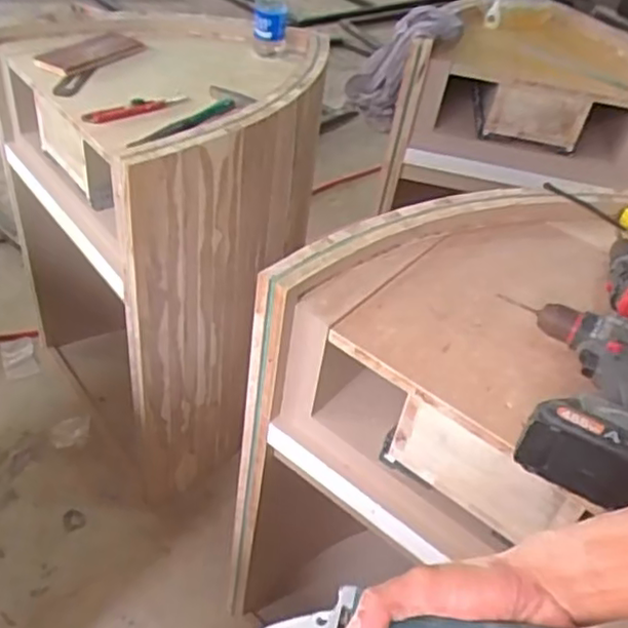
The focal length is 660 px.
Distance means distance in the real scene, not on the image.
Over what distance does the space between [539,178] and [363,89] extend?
510 mm

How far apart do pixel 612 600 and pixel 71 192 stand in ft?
3.807

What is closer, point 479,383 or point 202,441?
point 479,383

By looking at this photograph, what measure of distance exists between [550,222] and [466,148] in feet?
2.427

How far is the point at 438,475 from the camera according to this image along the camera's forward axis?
77.7cm

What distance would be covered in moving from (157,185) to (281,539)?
33.60 inches

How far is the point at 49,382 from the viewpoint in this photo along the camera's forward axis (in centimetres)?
189.4

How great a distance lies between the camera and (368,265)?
867 millimetres

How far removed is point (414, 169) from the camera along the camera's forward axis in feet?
5.975

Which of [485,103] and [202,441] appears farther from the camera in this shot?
[485,103]

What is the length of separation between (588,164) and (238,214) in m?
0.944

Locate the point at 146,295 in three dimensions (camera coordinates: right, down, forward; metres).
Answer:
(-0.286, -0.032, 1.122)

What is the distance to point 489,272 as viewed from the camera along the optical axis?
0.907 m

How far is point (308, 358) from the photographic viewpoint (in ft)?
2.731

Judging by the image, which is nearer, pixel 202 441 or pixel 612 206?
pixel 612 206

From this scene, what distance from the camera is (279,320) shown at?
0.800m

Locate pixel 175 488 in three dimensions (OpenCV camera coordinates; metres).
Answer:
(-0.328, 0.415, 1.580)

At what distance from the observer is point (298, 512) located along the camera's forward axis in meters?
1.469

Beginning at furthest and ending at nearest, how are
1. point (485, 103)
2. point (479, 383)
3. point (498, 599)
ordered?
1. point (485, 103)
2. point (479, 383)
3. point (498, 599)

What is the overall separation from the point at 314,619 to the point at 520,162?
1504mm

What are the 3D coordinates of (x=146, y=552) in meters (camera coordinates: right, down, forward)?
(-0.379, 0.538, 1.504)

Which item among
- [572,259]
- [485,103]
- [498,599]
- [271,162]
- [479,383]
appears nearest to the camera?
[498,599]

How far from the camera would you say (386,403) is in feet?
2.902
